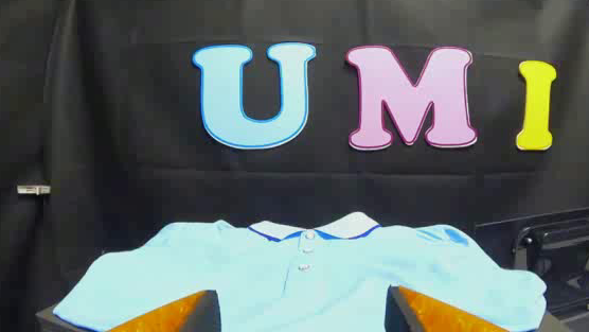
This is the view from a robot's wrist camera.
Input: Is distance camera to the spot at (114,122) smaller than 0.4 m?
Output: No
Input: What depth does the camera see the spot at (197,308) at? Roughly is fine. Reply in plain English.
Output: 0.13 m from the camera.
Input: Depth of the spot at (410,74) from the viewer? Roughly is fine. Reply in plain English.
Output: Depth: 0.83 m.
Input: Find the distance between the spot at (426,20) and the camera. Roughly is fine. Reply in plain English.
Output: 0.81 m.
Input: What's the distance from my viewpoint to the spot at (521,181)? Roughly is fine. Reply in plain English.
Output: I'd say 0.85 m.
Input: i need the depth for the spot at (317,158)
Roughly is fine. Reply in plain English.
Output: Roughly 0.87 m.
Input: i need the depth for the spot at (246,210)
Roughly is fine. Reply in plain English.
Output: Somewhere near 0.89 m.
